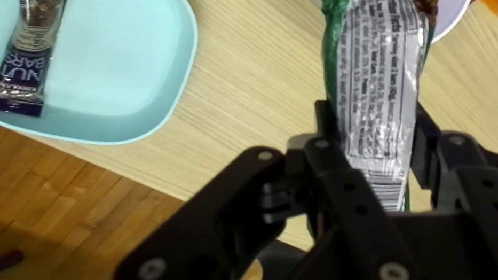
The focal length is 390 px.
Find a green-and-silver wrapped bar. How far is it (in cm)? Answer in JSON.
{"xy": [379, 55], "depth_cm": 12.9}
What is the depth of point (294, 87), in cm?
44.9
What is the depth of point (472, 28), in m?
0.47
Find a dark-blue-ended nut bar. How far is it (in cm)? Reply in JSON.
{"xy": [39, 21], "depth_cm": 33.3}
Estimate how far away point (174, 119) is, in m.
0.43
